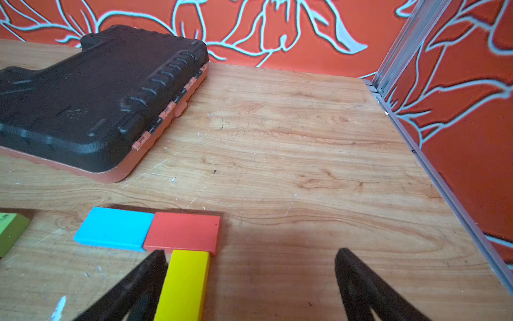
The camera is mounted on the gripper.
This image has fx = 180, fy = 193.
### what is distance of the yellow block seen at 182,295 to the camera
Estimated at 0.132m.

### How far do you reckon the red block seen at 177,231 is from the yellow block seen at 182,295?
approx 0.046m

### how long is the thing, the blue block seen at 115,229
That's around 0.057m.

